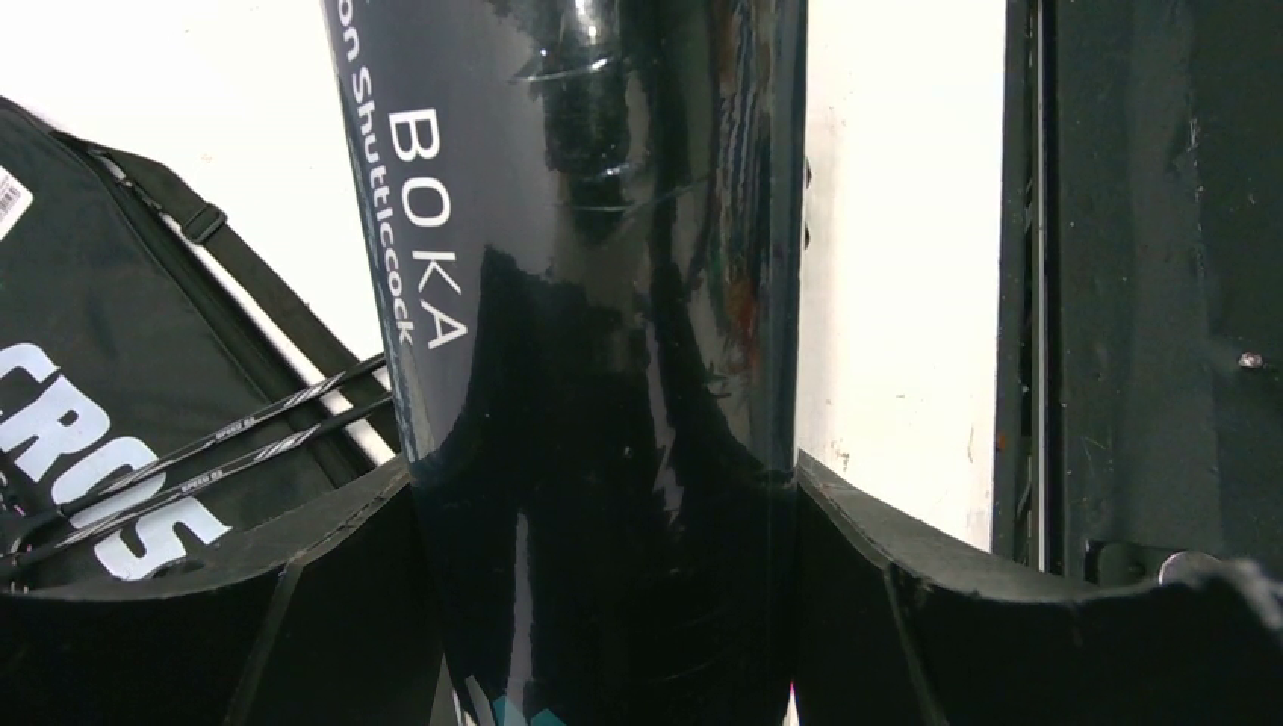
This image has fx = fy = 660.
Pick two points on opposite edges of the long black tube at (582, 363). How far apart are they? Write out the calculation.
Physical size ≈ 6.1 cm
Opposite edges: (389, 363), (795, 363)
Apparent size = 795 - 389 = 406 px
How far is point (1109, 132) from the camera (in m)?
0.331
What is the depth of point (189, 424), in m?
0.324
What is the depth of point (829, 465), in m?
0.295
